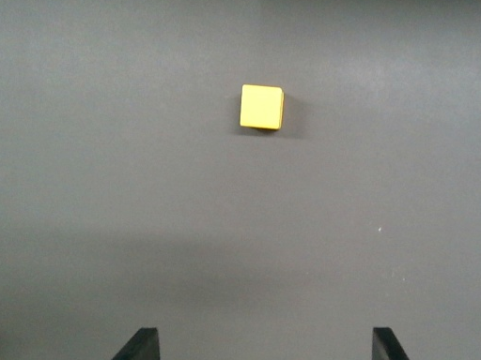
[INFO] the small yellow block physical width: 0.05 m
